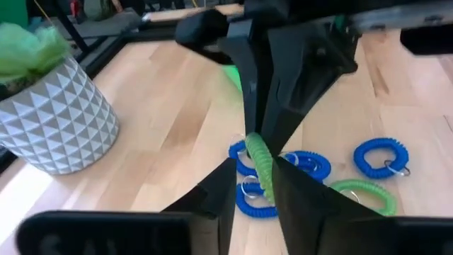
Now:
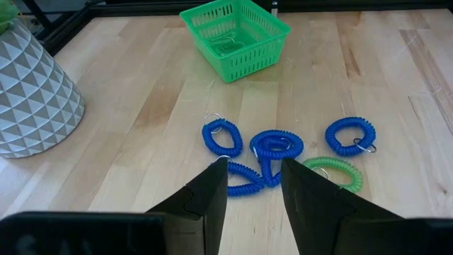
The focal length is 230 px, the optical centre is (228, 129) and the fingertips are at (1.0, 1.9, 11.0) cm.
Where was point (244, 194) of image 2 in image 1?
[271, 216]
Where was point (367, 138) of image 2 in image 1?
[399, 160]
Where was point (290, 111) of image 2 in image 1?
[316, 132]
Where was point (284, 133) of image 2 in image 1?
[310, 154]
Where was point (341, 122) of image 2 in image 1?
[370, 143]
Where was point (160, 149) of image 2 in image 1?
[188, 169]
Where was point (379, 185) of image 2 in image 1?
[415, 210]
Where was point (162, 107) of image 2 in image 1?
[190, 127]
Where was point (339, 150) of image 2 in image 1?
[369, 172]
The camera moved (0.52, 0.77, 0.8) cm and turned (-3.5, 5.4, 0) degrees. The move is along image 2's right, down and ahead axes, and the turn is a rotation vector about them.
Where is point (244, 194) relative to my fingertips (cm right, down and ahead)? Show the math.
In image 1: (271, 216)
Lens distortion: small
With the camera's turn undone = (271, 216) rotated by (3.5, -5.4, 0) degrees = (248, 199)
Parallax in y = 199 − 194 = 5 px, too small to triangulate
Estimated depth ≈ 22.8 cm
Right of the camera = (x − centre x) × depth ÷ focal length = (244 − 228) × 22.8 ÷ 230 = 1.6 cm
Down from the camera = (y − centre y) × depth ÷ focal length = (194 − 129) × 22.8 ÷ 230 = 6.4 cm
Offset = (right, down, depth) − fingertips = (1.6, 6.4, 22.8) − (1.0, 1.9, 11.0) = (0.6, 4.5, 11.8) cm
Between the fingers? no
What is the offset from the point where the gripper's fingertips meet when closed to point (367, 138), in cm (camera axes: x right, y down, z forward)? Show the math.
In image 1: (399, 160)
Lens distortion: small
With the camera's turn undone = (399, 160) rotated by (3.5, -5.4, 0) degrees = (367, 144)
Parallax in y = 144 − 138 = 6 px, too small to triangulate
Estimated depth ≈ 24.5 cm
Right of the camera = (x − centre x) × depth ÷ focal length = (367 − 228) × 24.5 ÷ 230 = 14.8 cm
Down from the camera = (y − centre y) × depth ÷ focal length = (138 − 129) × 24.5 ÷ 230 = 1.0 cm
Offset = (right, down, depth) − fingertips = (14.8, 1.0, 24.5) − (1.0, 1.9, 11.0) = (13.8, -0.9, 13.5) cm
Between the fingers? no
